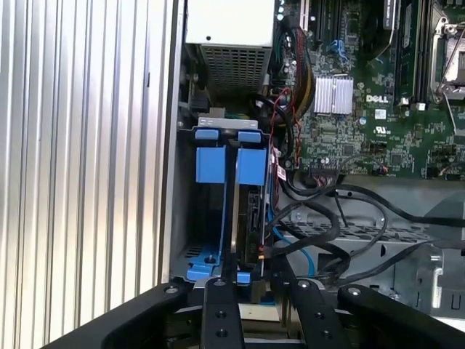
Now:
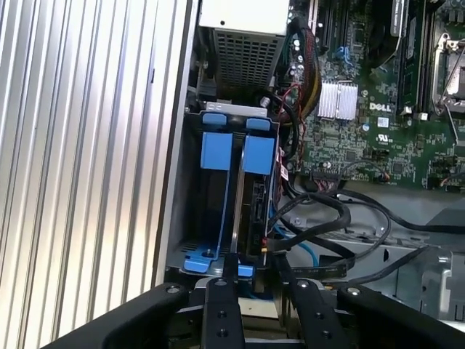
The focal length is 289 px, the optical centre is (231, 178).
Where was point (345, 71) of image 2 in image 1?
[340, 64]
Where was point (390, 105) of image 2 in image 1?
[387, 95]
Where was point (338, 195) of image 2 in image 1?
[336, 190]
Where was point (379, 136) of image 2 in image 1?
[377, 128]
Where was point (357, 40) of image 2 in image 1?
[352, 31]
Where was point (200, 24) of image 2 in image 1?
[186, 41]
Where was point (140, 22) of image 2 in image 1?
[132, 27]
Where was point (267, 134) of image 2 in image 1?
[258, 145]
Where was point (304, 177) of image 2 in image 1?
[303, 174]
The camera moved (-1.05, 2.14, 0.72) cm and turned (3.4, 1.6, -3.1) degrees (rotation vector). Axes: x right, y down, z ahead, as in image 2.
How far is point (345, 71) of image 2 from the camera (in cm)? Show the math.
In image 1: (340, 64)
Lens distortion: small
With the camera's turn undone = (340, 64) rotated by (-3.4, -1.6, 3.1) degrees = (334, 90)
Disparity in y = 90 - 71 = 19 px
Pixels from centre = 90 - 178 = -88 px
Depth = (focal length * move down - pixels from centre * move ahead) / disparity = (289 * 2.14 - (-88) * 0.72) / 19 = (618.46 - (-63.36)) / 19 = 681.82 / 19 = 35.9 cm
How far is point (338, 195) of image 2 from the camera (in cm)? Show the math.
In image 1: (336, 190)
Lens distortion: small
With the camera's turn undone = (336, 190) rotated by (-3.4, -1.6, 3.1) degrees = (326, 212)
Disparity in y = 212 - 195 = 17 px
Pixels from centre = 212 - 178 = 34 px
Depth = (focal length * move down - pixels from centre * move ahead) / disparity = (289 * 2.14 - 34 * 0.72) / 17 = (618.46 - 24.48) / 17 = 593.98 / 17 = 34.9 cm
